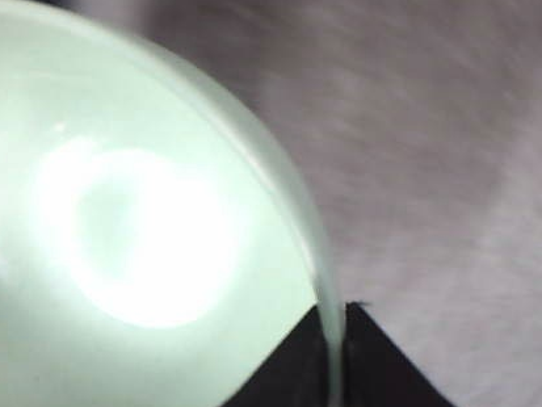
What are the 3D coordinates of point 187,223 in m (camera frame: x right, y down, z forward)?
(-0.023, 0.005, 0.166)

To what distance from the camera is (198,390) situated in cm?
16.3

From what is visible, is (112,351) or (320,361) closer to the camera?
(320,361)

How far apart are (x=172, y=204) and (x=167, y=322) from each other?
35 mm

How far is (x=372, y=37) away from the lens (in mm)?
194

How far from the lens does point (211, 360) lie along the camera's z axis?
6.48 inches

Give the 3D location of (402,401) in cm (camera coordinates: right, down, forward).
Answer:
(1.9, 2.8, 8.4)

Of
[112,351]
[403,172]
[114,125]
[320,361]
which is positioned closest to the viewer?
[320,361]

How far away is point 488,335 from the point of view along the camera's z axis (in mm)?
202

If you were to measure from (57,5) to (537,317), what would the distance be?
0.670ft

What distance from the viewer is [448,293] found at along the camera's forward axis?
8.03 inches

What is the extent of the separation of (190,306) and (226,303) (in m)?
0.012

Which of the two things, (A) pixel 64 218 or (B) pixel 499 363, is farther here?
(B) pixel 499 363

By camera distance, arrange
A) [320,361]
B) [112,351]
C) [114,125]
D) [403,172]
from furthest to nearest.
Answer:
[403,172] > [112,351] > [114,125] > [320,361]

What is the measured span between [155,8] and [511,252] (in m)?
0.152

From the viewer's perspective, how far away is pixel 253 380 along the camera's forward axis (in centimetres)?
9.4

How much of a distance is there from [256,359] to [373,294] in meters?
0.072

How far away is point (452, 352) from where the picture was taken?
208 millimetres

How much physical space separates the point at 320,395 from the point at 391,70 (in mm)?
124

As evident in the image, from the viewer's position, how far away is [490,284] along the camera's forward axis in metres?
0.198

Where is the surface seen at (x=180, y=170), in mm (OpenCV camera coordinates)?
(-24, -9, 159)

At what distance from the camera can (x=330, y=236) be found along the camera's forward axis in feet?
0.702
